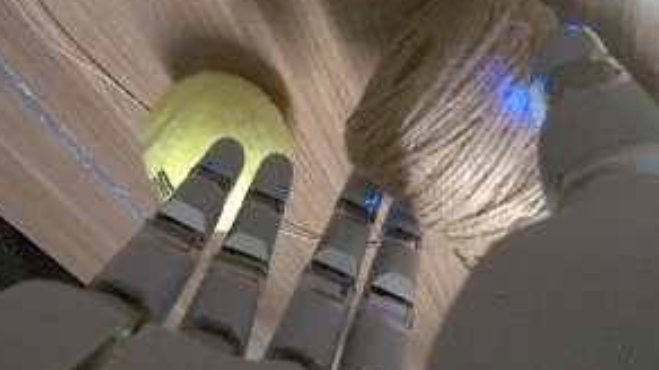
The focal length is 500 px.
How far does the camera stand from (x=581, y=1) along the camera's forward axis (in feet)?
0.538

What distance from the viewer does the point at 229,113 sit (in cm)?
21.3

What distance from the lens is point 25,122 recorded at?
1.197 feet

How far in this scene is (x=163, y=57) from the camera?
0.842ft

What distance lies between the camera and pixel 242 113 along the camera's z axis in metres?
0.215

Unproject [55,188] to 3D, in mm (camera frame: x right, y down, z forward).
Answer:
(-243, 4, 441)

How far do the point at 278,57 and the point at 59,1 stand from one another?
0.390 feet

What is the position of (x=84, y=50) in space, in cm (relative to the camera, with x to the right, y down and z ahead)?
(-13.2, -6.5, 27.7)

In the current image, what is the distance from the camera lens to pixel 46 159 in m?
0.400

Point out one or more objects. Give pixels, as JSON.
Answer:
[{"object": "spool", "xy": [459, 102]}, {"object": "ball", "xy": [204, 141]}]

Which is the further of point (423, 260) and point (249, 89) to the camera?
point (423, 260)

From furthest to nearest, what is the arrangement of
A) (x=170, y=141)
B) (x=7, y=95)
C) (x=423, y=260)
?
(x=7, y=95) > (x=423, y=260) > (x=170, y=141)

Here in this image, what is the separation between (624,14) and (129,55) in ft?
0.722

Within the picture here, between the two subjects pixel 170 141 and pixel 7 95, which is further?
pixel 7 95

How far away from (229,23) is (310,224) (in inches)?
5.27

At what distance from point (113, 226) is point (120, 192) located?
0.238 ft

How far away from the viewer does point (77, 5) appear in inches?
9.98

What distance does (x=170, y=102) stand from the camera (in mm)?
218
